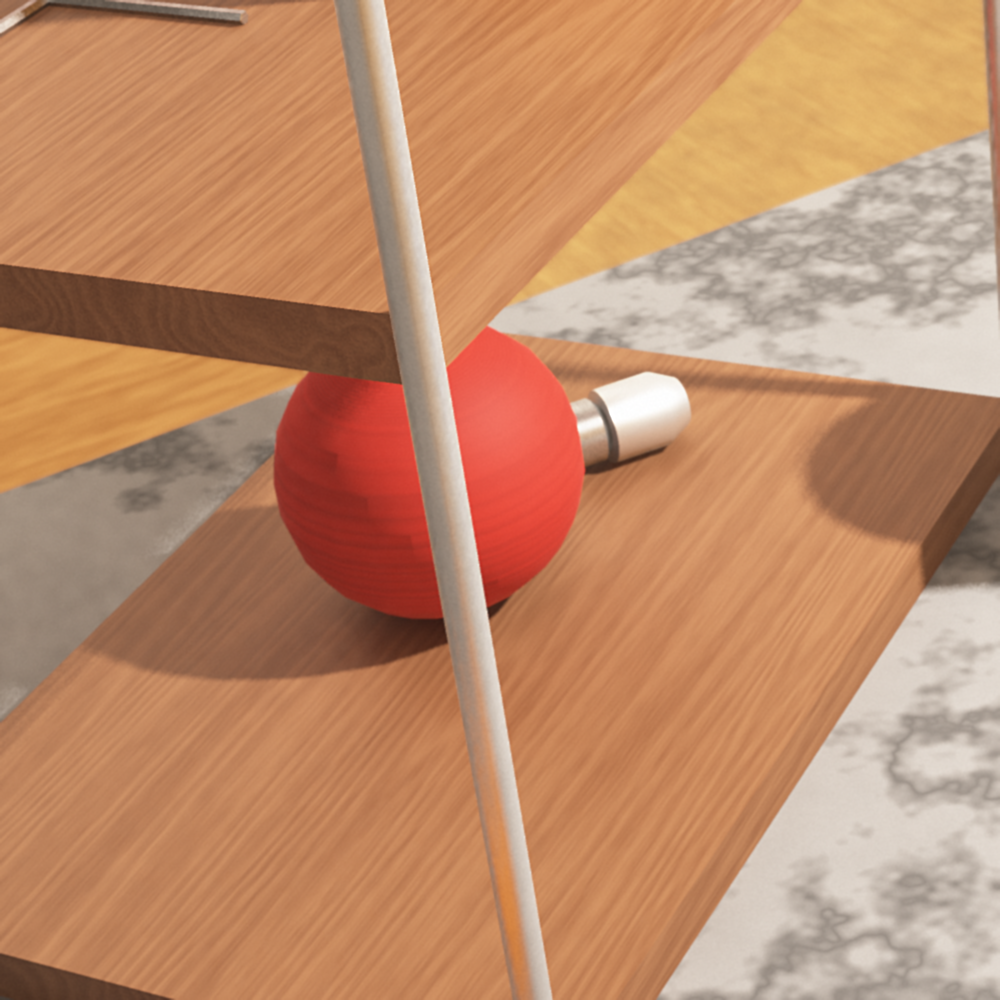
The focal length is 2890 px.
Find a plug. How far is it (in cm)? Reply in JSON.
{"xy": [631, 417], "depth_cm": 81.3}
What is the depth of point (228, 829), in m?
0.704
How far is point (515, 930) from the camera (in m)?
0.580
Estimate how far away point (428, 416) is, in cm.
51.7
